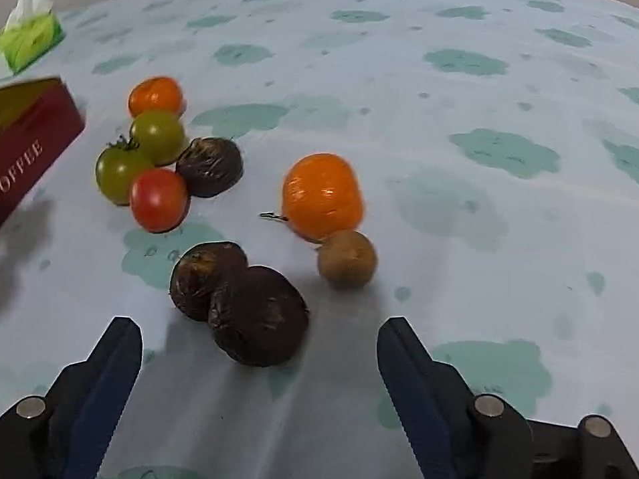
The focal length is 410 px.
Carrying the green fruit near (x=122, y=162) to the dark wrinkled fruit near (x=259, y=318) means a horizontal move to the right in the frame.
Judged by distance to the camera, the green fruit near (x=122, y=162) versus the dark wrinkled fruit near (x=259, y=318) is farther.
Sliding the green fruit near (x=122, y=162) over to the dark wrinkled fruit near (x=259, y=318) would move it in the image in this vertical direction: down.
